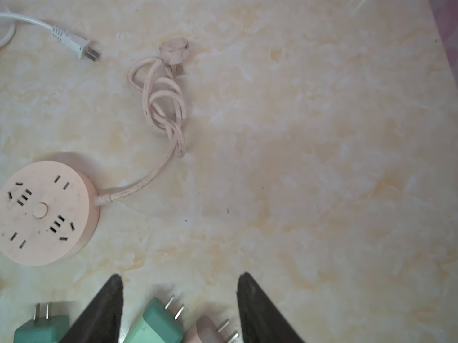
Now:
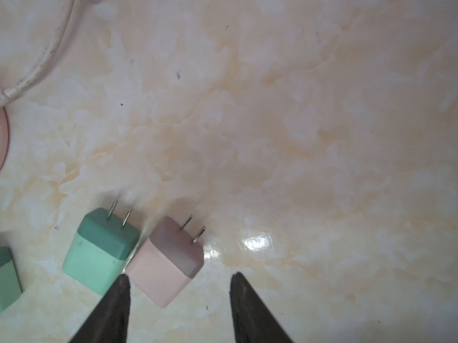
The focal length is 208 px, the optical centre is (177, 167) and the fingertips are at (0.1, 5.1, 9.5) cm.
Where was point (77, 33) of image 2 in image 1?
[165, 166]
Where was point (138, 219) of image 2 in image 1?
[182, 312]
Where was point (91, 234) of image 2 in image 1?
[154, 322]
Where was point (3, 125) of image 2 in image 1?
[97, 216]
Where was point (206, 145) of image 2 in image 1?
[241, 264]
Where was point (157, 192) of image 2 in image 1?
[201, 293]
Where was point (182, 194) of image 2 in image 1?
[219, 299]
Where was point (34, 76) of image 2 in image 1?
[134, 191]
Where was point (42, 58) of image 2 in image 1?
[143, 182]
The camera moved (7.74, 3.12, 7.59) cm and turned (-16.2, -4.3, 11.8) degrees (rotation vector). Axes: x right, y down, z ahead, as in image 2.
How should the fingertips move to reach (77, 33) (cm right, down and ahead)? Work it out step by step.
Match in image 1: (165, 166)
Lens distortion: small
With the camera's turn undone = (165, 166) rotated by (16.2, 4.3, -11.8) degrees = (174, 107)
Parallax in x = 174 - 77 = 97 px
Pixels from centre = 174 - 177 = -3 px
Depth = (focal length × move right - pixels from centre × move ahead) / parallax = (208 × 7.74 - (-3) × 7.59) / 97 = (1609.92 - (-22.77)) / 97 = 1632.69 / 97 = 16.8 cm
Right of the camera ≈ -8.1 cm
Down from the camera ≈ -10.1 cm
Offset = (right, down, depth) - fingertips = (-8.1, -10.1, 16.8) - (0.1, 5.1, 9.5) = (-8.2, -15.2, 7.3) cm
Would closing now pinch that exact spot? no
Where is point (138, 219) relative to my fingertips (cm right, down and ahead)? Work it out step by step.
Match in image 1: (182, 312)
Lens distortion: small
With the camera's turn undone = (182, 312) rotated by (16.2, 4.3, -11.8) degrees = (216, 234)
Parallax in x = 216 - 138 = 78 px
Pixels from centre = 216 - 177 = 39 px
Depth = (focal length × move right - pixels from centre × move ahead) / parallax = (208 × 7.74 - 39 × 7.59) / 78 = (1609.92 - 296.01) / 78 = 1313.91 / 78 = 16.8 cm
Right of the camera ≈ -3.2 cm
Down from the camera ≈ 3.9 cm
Offset = (right, down, depth) - fingertips = (-3.2, 3.9, 16.8) - (0.1, 5.1, 9.5) = (-3.3, -1.2, 7.3) cm
Would closing now pinch that exact spot? no
